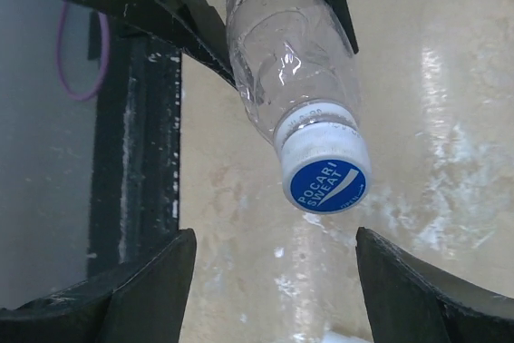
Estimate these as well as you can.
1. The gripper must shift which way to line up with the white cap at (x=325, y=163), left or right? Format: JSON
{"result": "right"}
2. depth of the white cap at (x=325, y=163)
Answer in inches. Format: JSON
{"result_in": 4.3}
